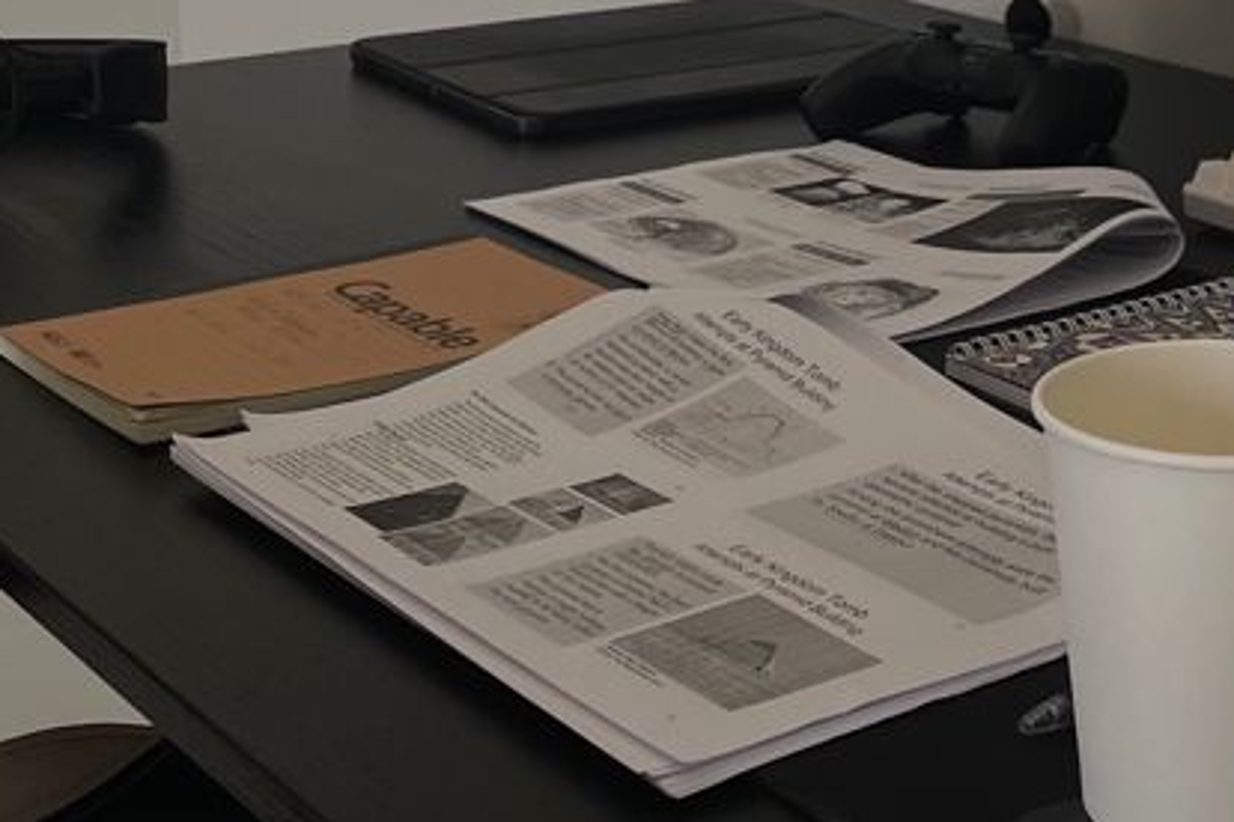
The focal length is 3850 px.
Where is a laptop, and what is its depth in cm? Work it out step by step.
Pixel: (624, 64)
Endpoints: (365, 72), (895, 28)
Size in the image = √((895 - 365)² + (72 - 28)²) = 532 px
Real size ≈ 20.4 cm
Depth = focal length · real size / size in the image = 3850 · 20.4 / 532 = 147.6 cm
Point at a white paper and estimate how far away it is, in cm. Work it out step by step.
Pixel: (678, 525)
Endpoints: (177, 454), (1056, 576)
Size in the image = √((1056 - 177)² + (576 - 454)²) = 887 px
Real size ≈ 22.5 cm
Depth = focal length · real size / size in the image = 3850 · 22.5 / 887 = 97.7 cm
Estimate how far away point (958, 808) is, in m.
0.852
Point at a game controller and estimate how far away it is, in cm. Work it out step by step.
Pixel: (979, 81)
Endpoints: (812, 81), (1128, 93)
Size in the image = √((1128 - 812)² + (93 - 81)²) = 316 px
Real size ≈ 10.9 cm
Depth = focal length · real size / size in the image = 3850 · 10.9 / 316 = 132.8 cm
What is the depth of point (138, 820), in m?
1.131
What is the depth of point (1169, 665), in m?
0.819
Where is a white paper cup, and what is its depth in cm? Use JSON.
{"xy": [1217, 585], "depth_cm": 80.8}
